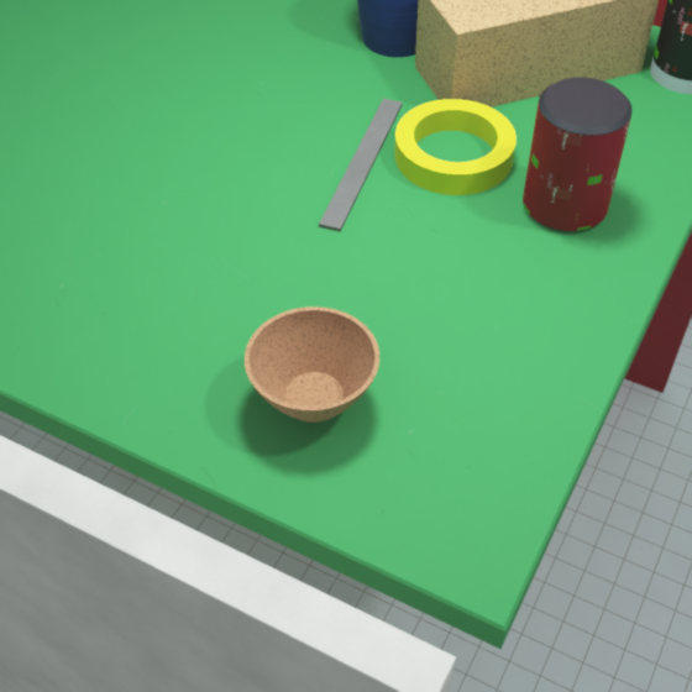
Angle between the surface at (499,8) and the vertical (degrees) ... 90°
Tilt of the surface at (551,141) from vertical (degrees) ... 0°
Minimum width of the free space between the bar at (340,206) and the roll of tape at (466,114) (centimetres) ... 1.3 centimetres
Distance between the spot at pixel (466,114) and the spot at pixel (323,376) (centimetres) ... 32.6 centimetres
